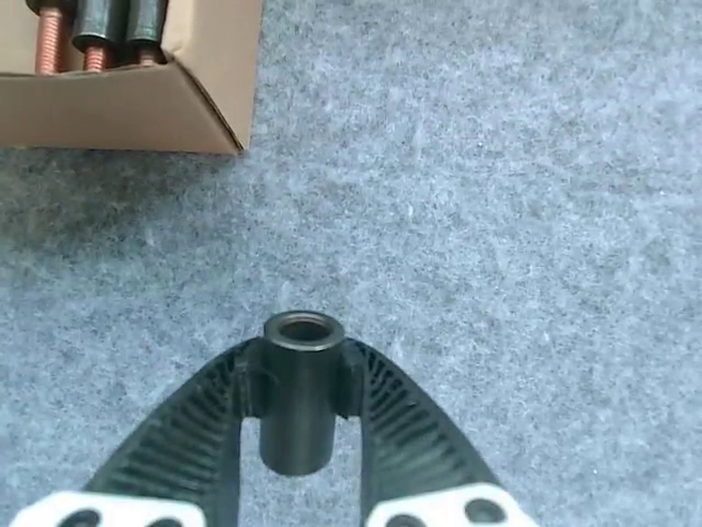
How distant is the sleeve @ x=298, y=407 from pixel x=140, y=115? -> 99 millimeters
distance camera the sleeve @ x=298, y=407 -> 112 millimeters
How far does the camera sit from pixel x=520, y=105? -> 178 millimeters
